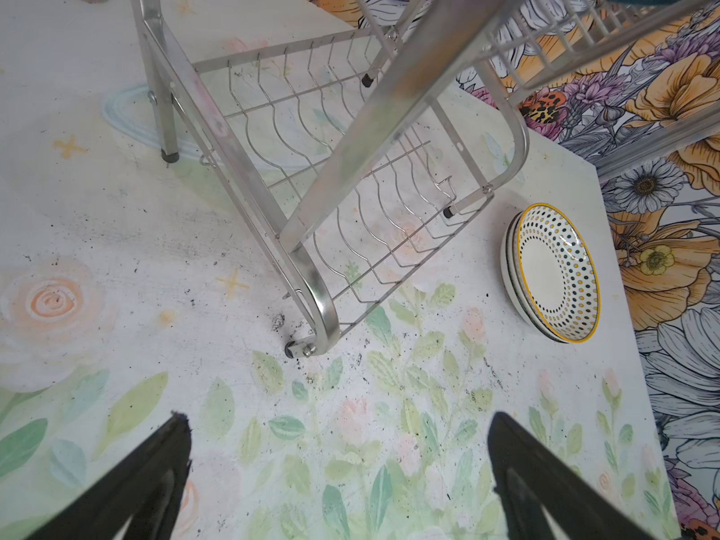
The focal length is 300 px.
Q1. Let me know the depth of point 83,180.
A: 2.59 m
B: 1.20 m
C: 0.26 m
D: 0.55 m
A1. C

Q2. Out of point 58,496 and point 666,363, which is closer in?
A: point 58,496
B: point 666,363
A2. A

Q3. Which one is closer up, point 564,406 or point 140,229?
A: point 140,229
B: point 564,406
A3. A

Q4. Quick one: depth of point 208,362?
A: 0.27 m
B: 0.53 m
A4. A

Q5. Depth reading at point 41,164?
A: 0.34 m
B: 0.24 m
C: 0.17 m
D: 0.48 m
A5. B

